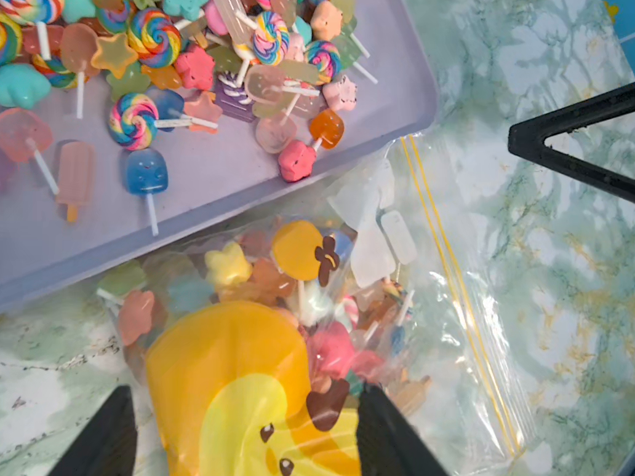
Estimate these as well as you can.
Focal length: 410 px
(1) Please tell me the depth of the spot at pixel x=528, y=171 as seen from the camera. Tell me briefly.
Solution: Around 39.0 centimetres.
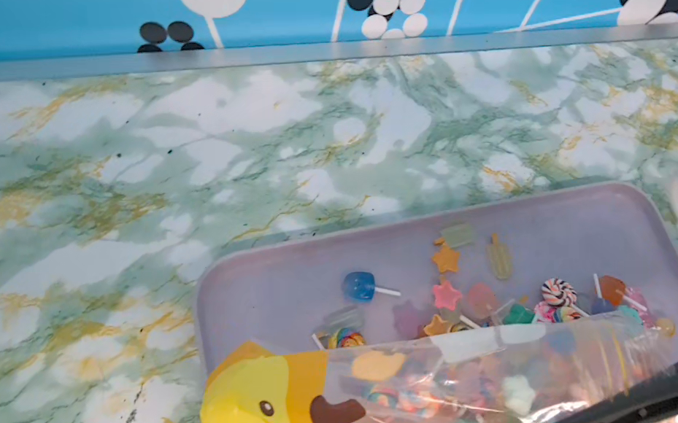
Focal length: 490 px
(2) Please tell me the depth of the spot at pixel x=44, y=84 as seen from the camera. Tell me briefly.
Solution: Around 41.5 centimetres.
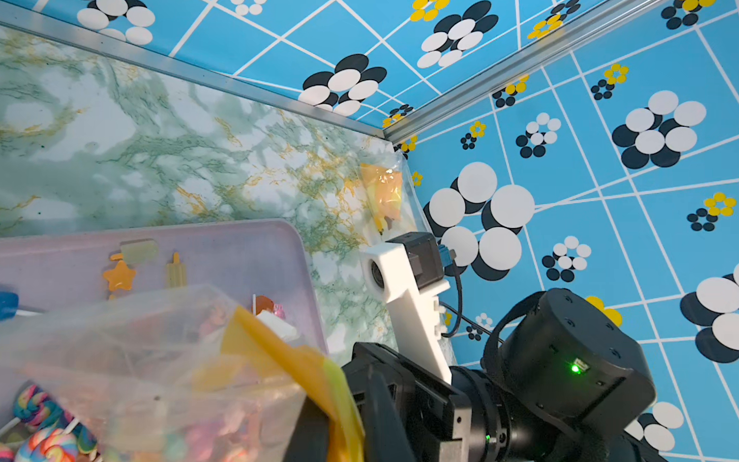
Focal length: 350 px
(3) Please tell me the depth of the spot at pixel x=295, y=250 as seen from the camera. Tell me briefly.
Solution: Around 42.9 centimetres.
